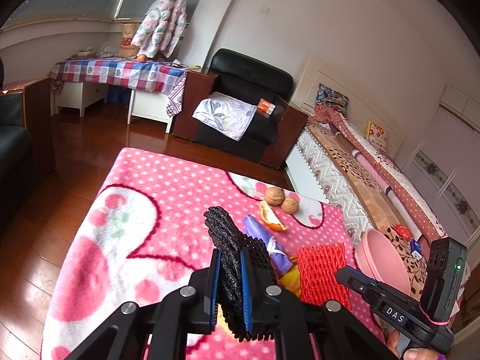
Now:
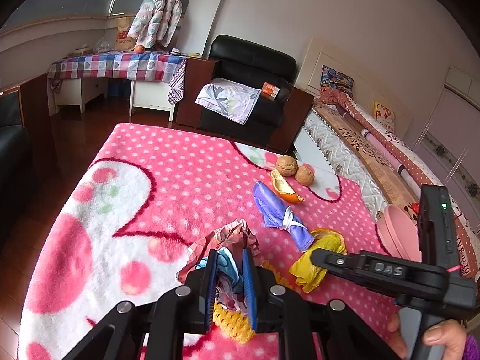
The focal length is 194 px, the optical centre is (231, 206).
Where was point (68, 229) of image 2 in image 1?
[87, 250]
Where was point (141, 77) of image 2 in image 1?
[142, 87]
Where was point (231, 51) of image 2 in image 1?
[230, 65]
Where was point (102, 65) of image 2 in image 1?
[104, 71]
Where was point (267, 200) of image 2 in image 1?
[254, 231]
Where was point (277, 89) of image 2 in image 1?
[273, 107]
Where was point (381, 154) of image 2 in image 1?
[369, 175]
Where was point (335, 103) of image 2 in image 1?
[329, 122]
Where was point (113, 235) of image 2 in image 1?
[127, 257]
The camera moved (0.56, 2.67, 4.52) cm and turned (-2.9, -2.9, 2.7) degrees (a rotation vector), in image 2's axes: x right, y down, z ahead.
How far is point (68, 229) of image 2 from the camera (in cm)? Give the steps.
Match in image 1: (87, 250)
Lens distortion: too large to triangulate
Estimated depth ≈ 14.2 cm
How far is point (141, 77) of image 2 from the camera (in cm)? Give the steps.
Match in image 1: (142, 87)
Lens distortion: too large to triangulate
Estimated depth ≈ 104.0 cm
